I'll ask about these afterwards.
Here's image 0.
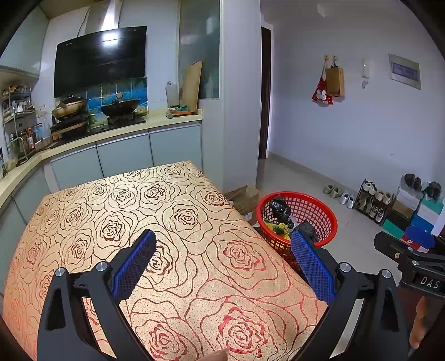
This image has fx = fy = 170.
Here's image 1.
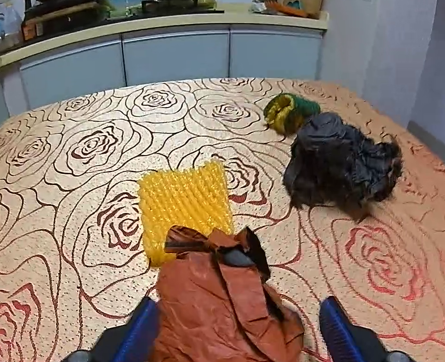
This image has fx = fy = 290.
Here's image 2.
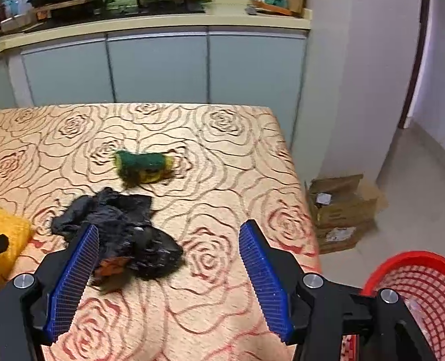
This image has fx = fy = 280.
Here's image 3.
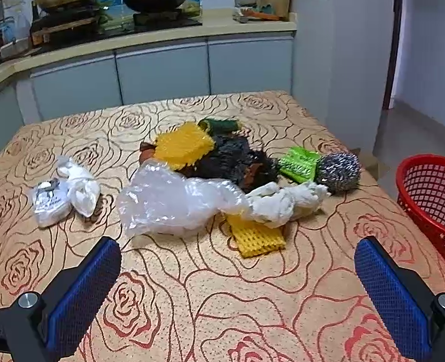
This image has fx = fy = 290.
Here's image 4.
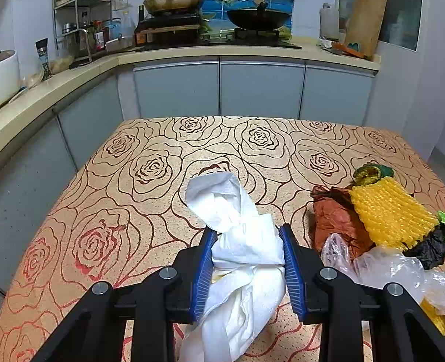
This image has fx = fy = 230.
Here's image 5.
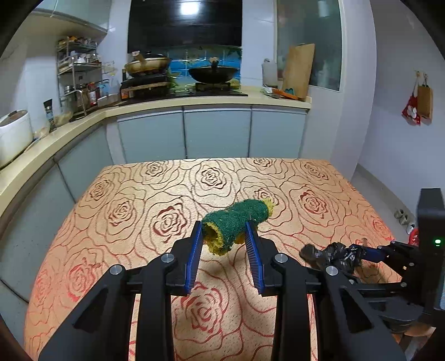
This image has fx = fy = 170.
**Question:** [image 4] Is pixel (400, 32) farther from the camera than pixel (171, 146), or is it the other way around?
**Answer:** pixel (400, 32)

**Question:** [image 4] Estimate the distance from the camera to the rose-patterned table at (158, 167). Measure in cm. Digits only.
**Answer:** 33.3

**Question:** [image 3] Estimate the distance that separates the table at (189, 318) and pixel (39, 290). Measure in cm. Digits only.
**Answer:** 15.8

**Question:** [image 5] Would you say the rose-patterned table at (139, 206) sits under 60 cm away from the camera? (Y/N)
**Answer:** Y

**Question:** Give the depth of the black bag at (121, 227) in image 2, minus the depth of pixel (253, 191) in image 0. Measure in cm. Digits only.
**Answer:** -102.8

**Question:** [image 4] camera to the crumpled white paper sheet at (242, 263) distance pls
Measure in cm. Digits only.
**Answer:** 9.4

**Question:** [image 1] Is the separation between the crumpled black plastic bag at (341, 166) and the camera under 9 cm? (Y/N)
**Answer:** N

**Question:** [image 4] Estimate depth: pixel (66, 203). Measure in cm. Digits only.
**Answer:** 27.3

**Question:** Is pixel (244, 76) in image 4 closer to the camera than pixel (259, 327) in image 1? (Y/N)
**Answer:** N

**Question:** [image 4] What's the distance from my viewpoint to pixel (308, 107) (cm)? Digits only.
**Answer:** 94.7

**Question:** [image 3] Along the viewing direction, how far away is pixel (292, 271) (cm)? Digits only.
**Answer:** 25.7

